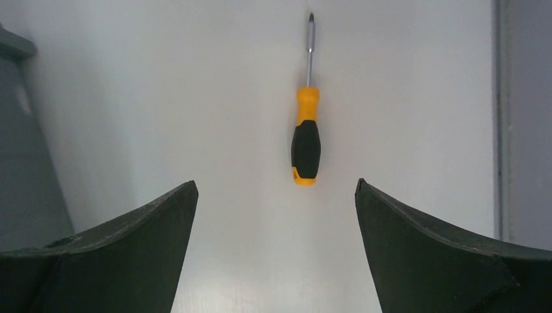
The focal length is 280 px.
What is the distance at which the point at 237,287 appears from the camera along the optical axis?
0.329 metres

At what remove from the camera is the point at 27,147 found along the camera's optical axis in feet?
0.949

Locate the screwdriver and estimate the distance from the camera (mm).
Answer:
(306,114), 303 mm

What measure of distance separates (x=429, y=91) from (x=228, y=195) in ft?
0.875

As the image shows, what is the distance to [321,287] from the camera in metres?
0.332

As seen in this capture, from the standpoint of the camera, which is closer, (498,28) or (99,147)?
(99,147)

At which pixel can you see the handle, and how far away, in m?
[304, 150], 0.298 m

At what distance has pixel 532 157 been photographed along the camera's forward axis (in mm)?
339

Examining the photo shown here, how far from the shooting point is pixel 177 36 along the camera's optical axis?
31.9 centimetres

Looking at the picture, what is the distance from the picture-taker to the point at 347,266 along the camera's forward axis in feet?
1.089

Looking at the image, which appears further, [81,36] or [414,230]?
[81,36]

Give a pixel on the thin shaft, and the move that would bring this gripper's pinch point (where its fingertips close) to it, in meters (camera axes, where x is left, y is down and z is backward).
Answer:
[310, 52], offset (-0.038, -0.136, -0.172)

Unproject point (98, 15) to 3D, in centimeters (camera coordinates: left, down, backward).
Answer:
(20.5, -16.0, -31.6)

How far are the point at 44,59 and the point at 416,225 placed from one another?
406 millimetres

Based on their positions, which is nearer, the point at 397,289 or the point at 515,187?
the point at 397,289

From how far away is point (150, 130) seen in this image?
0.321 m

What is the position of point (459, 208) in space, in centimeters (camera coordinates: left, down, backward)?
(-21.7, 6.2, -33.4)

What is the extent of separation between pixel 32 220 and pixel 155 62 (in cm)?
20.2

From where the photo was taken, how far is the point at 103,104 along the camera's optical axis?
319mm

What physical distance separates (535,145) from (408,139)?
15.5 cm
